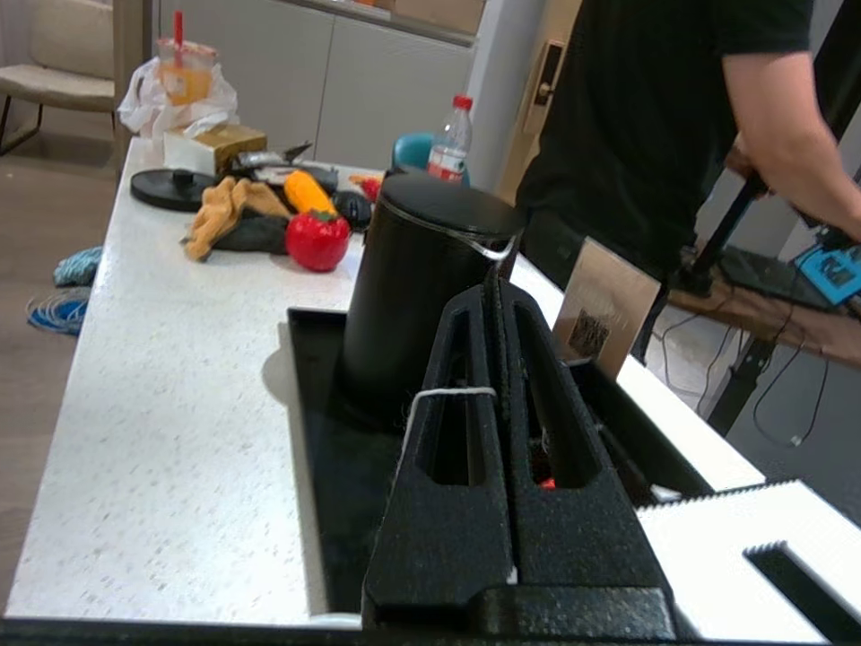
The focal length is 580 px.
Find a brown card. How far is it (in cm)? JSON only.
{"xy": [609, 294], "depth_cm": 51.1}
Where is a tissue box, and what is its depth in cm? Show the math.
Position in the image: (203, 153)
Opposite edges: (164, 150), (256, 150)
Apparent size = 256 - 164 = 92 px
Real size ≈ 13.7 cm
Depth = focal length · real size / apparent size = 580 · 13.7 / 92 = 86.4 cm
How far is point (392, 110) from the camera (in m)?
2.06
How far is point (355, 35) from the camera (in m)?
1.90
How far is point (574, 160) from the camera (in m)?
0.96
